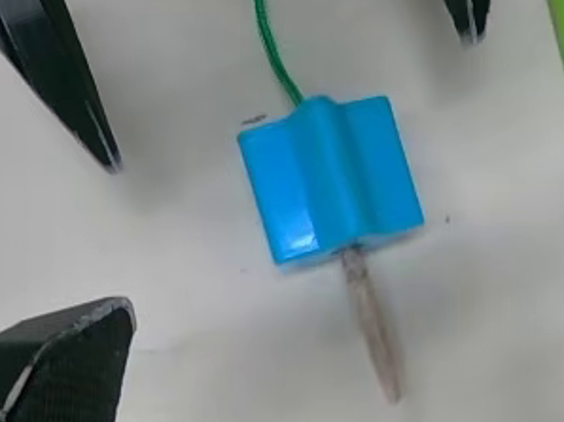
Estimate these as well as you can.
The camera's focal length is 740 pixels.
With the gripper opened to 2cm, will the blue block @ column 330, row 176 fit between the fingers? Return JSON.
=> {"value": false}
